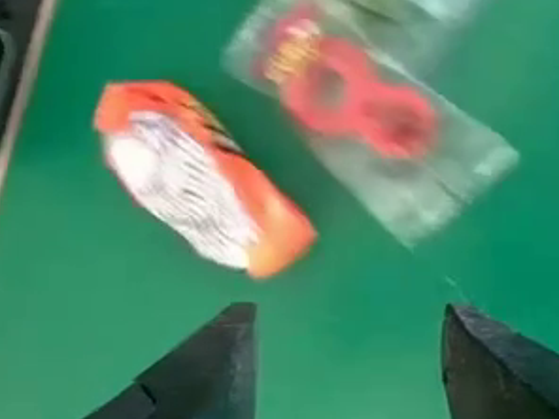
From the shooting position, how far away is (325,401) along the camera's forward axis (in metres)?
0.175

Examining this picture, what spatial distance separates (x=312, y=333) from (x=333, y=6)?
94mm

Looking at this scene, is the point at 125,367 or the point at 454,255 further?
the point at 125,367

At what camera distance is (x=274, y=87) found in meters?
0.183

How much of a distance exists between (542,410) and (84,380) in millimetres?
165

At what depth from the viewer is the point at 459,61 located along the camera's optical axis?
0.169 meters

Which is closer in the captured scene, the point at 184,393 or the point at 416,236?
the point at 184,393

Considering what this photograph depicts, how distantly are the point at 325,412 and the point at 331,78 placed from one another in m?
0.096

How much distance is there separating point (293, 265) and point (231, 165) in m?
0.035

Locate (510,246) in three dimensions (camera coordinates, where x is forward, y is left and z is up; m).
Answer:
(0.162, -0.062, -0.010)

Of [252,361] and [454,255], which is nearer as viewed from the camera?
[252,361]

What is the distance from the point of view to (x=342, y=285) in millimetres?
175

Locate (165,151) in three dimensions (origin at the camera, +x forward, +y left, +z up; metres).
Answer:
(0.176, 0.032, 0.016)

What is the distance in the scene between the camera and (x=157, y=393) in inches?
2.82

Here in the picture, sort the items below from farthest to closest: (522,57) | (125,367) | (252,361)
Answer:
(125,367) > (522,57) > (252,361)

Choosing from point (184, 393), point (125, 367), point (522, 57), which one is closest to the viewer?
point (184, 393)

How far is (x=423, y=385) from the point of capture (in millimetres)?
167

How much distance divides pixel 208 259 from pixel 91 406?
6.3cm

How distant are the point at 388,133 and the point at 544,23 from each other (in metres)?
0.050

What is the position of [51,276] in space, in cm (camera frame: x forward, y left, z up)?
(20.5, 7.5, -2.2)

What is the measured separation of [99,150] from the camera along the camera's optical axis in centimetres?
20.2

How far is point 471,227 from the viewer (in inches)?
6.51

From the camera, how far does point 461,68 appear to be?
0.553 feet
